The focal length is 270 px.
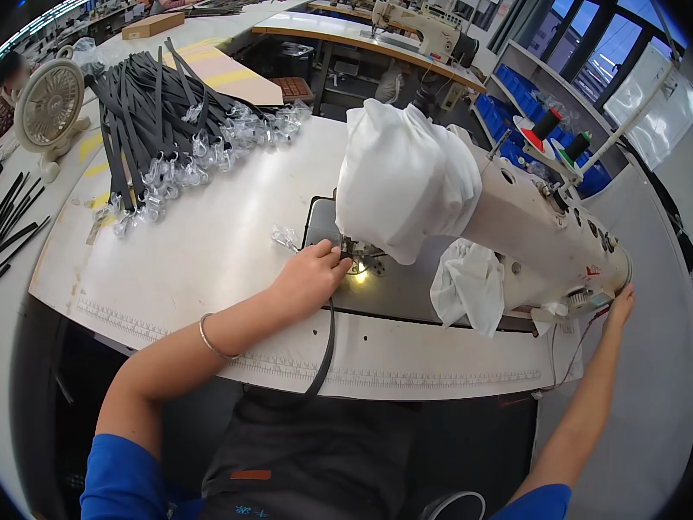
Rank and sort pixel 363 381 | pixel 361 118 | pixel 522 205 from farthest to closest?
pixel 363 381 > pixel 522 205 > pixel 361 118

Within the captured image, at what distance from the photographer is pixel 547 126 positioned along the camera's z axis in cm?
37.2

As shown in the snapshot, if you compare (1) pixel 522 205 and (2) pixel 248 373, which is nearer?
(1) pixel 522 205

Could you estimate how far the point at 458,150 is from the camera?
210 mm

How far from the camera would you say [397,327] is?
14.19 inches

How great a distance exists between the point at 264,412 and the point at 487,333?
0.409m

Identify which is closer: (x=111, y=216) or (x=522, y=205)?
(x=522, y=205)

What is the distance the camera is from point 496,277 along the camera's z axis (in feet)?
1.260

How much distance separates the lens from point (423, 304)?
0.391 meters

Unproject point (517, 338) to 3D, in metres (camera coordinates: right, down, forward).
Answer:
(0.320, 0.147, 0.407)

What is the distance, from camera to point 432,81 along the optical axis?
1297 mm

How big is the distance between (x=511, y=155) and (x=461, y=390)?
1917mm

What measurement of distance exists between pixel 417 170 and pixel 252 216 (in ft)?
0.919

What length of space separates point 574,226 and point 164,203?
56.7 cm

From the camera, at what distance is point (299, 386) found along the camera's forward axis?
290mm

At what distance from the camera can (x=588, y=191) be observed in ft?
3.336

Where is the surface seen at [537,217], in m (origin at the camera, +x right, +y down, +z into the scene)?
(0.196, -0.043, 0.219)

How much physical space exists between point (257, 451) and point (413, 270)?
408 millimetres

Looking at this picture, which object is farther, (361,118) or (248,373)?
(248,373)

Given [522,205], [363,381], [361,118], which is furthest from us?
[363,381]

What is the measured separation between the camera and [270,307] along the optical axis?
0.933 ft

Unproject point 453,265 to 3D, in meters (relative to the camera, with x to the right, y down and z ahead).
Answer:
(0.178, 0.009, 0.420)

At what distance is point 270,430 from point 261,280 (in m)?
0.280
